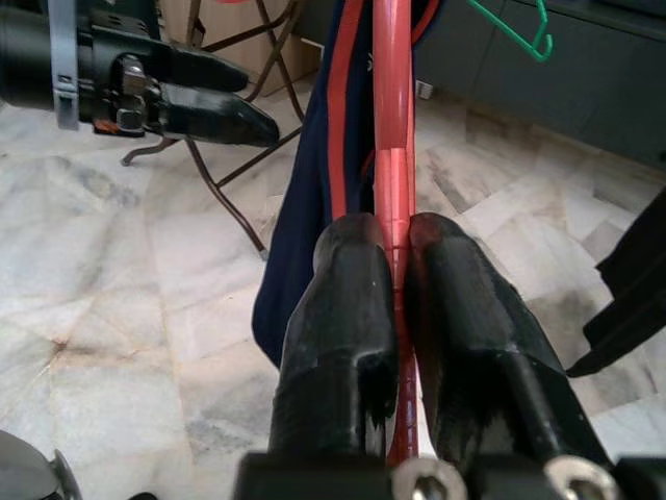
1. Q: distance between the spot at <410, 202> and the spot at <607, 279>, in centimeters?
roughly 97.3 centimeters
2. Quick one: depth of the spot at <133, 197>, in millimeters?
That's 1185 millimeters.
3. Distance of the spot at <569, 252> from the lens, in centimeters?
Depth: 116.2 centimeters.
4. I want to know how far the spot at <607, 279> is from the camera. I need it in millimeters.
886 millimeters or so.
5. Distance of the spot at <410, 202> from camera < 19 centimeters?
Yep.
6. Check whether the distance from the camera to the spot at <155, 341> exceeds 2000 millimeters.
Nope.
